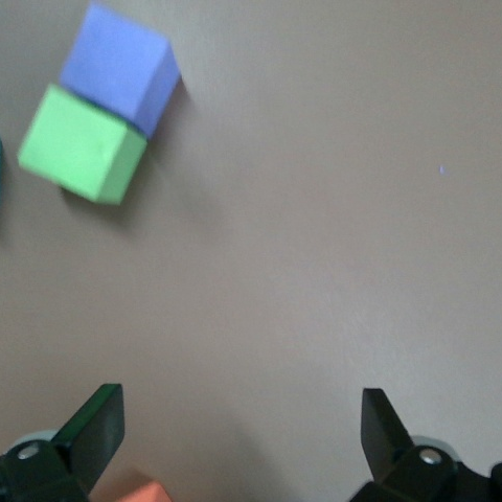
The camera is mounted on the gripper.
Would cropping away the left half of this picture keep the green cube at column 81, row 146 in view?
no
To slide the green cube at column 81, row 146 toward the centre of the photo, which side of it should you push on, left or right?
left
